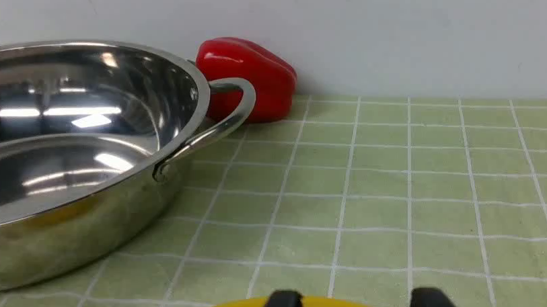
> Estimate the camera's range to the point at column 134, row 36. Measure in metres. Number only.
0.602
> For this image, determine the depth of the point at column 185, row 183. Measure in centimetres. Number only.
46.3
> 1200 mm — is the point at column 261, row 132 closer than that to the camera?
Yes.
